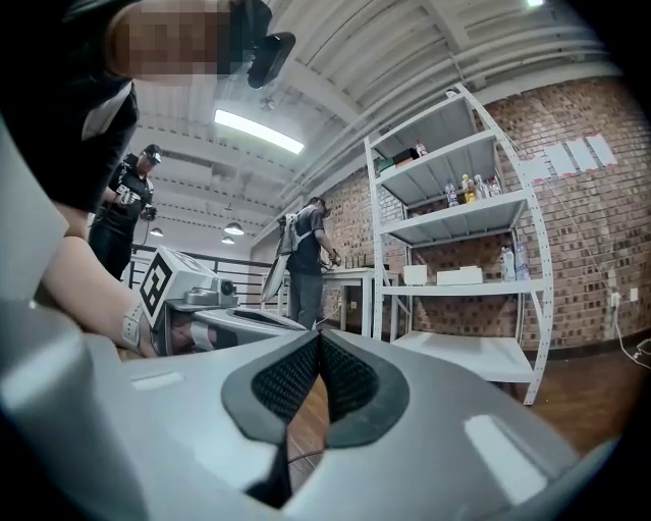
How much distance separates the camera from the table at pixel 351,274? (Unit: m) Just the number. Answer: 1.247
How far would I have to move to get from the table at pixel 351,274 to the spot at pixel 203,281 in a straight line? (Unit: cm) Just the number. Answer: 115.7
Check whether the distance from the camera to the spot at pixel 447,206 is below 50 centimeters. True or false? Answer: False.
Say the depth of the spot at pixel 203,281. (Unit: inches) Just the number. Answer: 6.0
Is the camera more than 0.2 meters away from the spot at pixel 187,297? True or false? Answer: False.
